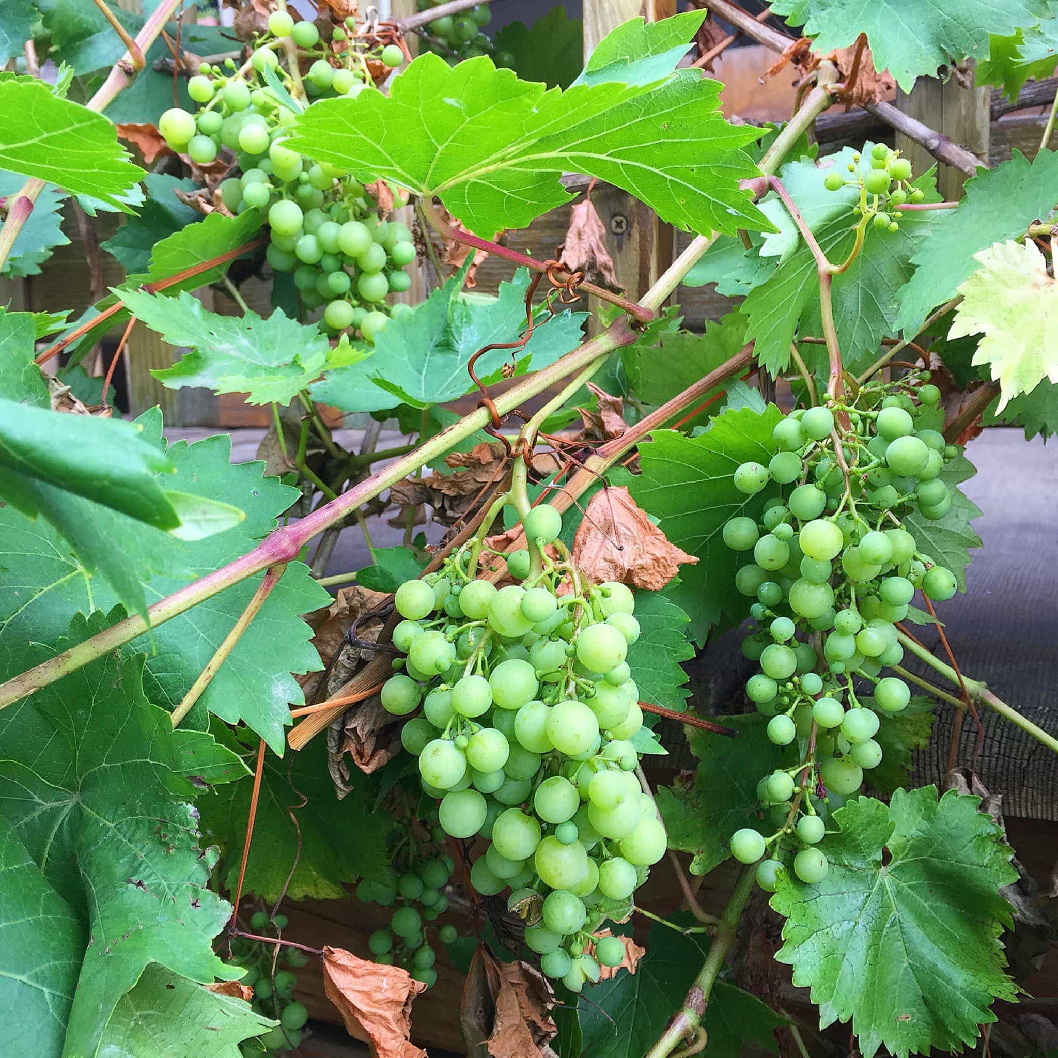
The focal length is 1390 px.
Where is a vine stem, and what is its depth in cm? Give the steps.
Position in the image: (229, 642)
Edges: (173, 725), (283, 562)
Size in pixels = sqrt((283 - 173)**2 + (725 - 562)**2) = 197 px
True size ~ 6.0 cm
Depth = focal length * true size / size in pixels = 1390 * 6.0 / 197 = 42.3 cm
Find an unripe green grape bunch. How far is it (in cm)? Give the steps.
Position in the image: (833, 600)
Edges: (774, 888), (871, 384)
Size in pixels = sqrt((871 - 774)**2 + (888 - 384)**2) = 513 px
True size ~ 16.8 cm
Depth = focal length * true size / size in pixels = 1390 * 16.8 / 513 = 45.5 cm
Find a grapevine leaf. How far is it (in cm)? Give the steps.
Position in the image: (540, 143)
Edges: (298, 126), (756, 168)
Size in pixels = sqrt((756 - 298)**2 + (168 - 126)**2) = 460 px
True size ~ 13.7 cm
Depth = focal length * true size / size in pixels = 1390 * 13.7 / 460 = 41.4 cm
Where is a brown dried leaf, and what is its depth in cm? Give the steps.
Position in the image: (624, 544)
Edges: (584, 514), (672, 578)
Size in pixels = sqrt((672 - 584)**2 + (578 - 514)**2) = 109 px
True size ~ 3.5 cm
Depth = focal length * true size / size in pixels = 1390 * 3.5 / 109 = 44.6 cm
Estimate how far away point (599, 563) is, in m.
0.45
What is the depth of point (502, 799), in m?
0.40
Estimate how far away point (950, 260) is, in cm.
47.6
